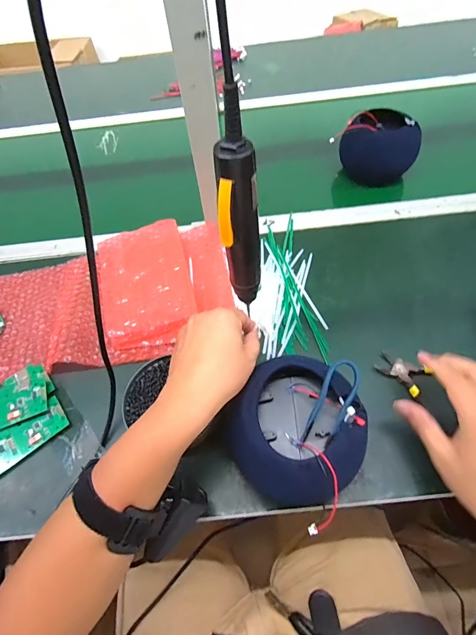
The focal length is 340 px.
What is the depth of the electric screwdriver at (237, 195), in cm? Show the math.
Edge pixels: (230, 85), (243, 302)
Actual size across the view ≈ 18.6 cm
Size in the image = √((243 − 230)² + (302 − 85)²) = 217 px
Depth = focal length × actual size ÷ size in the image = 340 × 18.6 ÷ 217 = 29.1 cm
